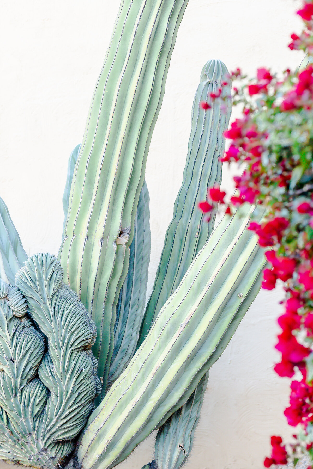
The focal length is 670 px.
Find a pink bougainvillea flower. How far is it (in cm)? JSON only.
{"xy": [276, 453], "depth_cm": 125.6}
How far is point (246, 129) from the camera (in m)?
1.240
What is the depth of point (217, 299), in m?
1.788
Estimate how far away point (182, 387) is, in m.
1.813
